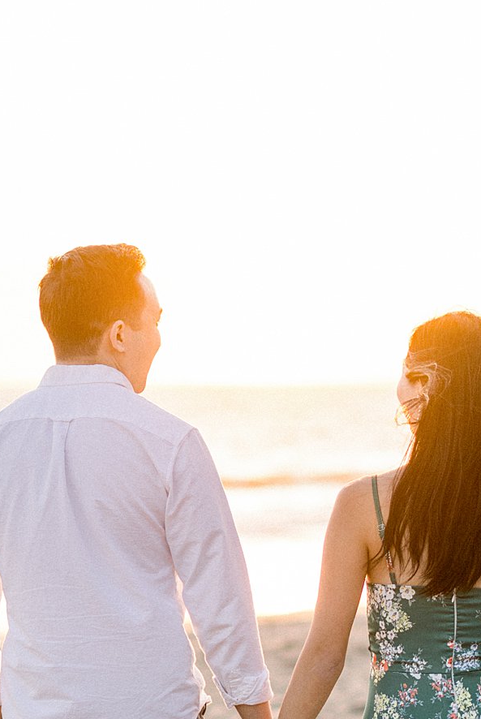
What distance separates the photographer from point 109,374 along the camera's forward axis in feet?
9.22

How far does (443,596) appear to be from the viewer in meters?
2.76

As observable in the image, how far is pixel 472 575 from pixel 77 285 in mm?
965

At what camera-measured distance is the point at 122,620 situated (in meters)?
2.69

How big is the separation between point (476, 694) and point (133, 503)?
0.78m

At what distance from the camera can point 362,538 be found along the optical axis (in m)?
2.75

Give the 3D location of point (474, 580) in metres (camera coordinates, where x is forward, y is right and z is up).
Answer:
(2.73, 0.45, -0.43)

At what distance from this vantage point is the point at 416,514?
2.72m

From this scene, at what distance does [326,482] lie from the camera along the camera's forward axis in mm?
30974

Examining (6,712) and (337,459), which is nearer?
(6,712)

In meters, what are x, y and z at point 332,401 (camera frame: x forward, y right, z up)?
(71.20, 4.60, -2.14)

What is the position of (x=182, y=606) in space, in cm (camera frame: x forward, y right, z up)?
(280, -12, -49)

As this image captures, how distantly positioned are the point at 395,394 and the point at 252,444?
41.9m

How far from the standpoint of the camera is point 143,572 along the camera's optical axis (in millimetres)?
2738

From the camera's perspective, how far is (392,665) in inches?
111

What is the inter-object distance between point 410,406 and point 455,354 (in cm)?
14

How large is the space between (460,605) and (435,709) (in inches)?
8.3

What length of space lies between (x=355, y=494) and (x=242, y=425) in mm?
50569

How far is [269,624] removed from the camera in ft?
37.7
